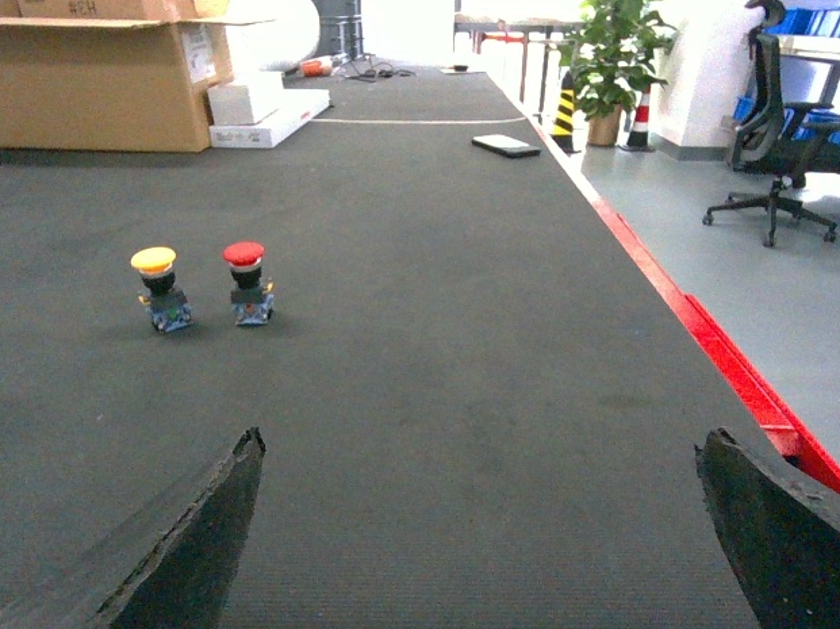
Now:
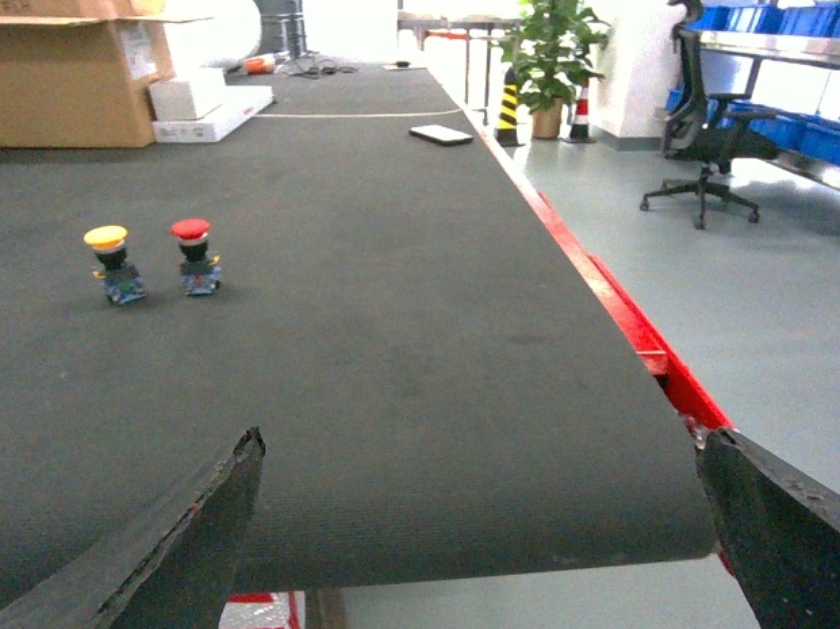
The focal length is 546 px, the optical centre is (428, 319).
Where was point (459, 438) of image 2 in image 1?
[553, 535]
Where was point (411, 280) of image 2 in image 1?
[483, 317]
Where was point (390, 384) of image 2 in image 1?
[466, 454]
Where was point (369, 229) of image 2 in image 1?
[434, 252]
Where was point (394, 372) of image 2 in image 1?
[470, 437]
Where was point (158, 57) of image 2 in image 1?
[218, 60]
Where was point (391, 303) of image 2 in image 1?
[462, 345]
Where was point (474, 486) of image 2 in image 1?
[575, 605]
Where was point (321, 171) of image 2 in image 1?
[380, 182]
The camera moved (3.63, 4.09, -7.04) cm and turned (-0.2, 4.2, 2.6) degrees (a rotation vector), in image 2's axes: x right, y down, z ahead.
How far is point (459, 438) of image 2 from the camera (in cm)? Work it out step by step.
Same point in image 1: (553, 535)
Lens distortion: small
With the camera's turn undone = (553, 535) rotated by (0.2, -4.2, -2.6) degrees = (521, 525)
Shift in y = 525 - 438 = 87 px
Pixels from centre = 525 - 319 = 206 px
Depth = (focal length · move down - pixels from centre · move ahead) / shift = (546 · 4.09 - 206 · (-7.04)) / 87 = (2233.14 - (-1450.24)) / 87 = 3683.38 / 87 = 42.3 cm
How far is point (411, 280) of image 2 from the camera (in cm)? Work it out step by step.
Same point in image 1: (483, 317)
Lens distortion: small
With the camera's turn undone = (483, 317) rotated by (0.2, -4.2, -2.6) degrees = (443, 314)
Shift in y = 314 - 280 = 34 px
Pixels from centre = 314 - 319 = -5 px
Depth = (focal length · move down - pixels from centre · move ahead) / shift = (546 · 4.09 - (-5) · (-7.04)) / 34 = (2233.14 - 35.2) / 34 = 2197.94 / 34 = 64.6 cm
